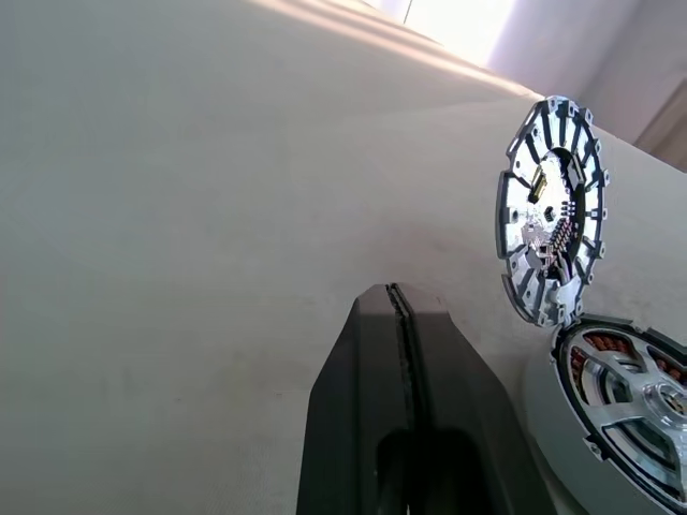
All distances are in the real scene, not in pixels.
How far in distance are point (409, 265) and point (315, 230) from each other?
2.21 inches

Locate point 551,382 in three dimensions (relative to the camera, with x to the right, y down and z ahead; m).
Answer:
(0.082, 0.048, 0.167)

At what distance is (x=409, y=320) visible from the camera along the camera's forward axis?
0.076 m

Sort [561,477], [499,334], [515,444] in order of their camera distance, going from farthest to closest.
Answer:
1. [499,334]
2. [561,477]
3. [515,444]

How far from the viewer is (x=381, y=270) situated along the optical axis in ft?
0.741

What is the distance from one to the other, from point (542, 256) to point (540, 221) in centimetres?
1.5

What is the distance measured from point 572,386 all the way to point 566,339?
28mm

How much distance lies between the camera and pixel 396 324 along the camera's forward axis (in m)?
0.074

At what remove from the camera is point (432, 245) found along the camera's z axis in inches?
10.09

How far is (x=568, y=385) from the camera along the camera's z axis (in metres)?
0.161

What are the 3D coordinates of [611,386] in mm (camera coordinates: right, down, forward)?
(105, 49, 166)

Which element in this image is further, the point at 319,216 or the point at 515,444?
the point at 319,216

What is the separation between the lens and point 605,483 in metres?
0.141

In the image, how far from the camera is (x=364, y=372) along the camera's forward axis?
6.4 cm

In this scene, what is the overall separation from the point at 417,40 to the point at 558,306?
23.84 inches

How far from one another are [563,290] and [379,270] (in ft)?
0.289

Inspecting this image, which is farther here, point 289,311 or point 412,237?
point 412,237

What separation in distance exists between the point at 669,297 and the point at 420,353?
1.021ft

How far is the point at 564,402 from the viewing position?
15.7 cm

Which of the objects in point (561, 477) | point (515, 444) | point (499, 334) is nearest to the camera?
point (515, 444)

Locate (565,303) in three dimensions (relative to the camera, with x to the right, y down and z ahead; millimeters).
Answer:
(97, 18, 186)

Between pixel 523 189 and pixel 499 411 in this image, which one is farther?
pixel 523 189

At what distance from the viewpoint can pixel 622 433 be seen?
0.150 metres
